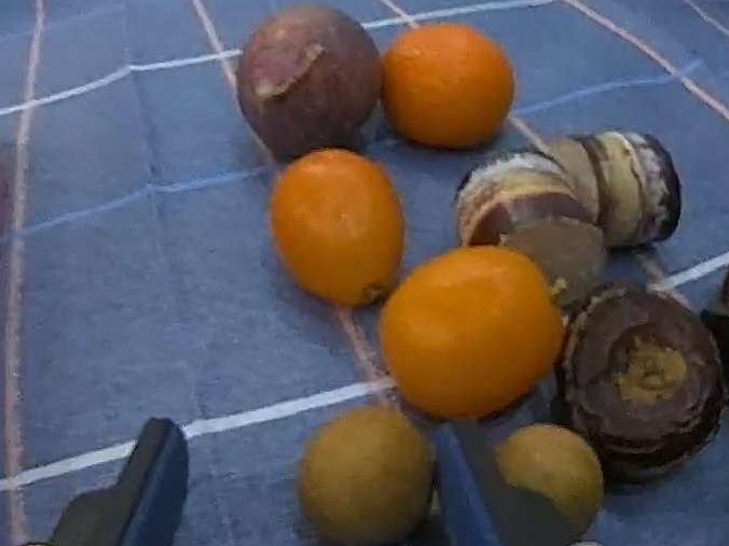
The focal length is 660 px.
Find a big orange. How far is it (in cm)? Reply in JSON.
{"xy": [475, 322], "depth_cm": 12.6}
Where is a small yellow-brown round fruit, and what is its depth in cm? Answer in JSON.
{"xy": [367, 473], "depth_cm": 10.9}
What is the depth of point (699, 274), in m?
0.167
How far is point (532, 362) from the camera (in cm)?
12.7
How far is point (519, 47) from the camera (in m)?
0.267
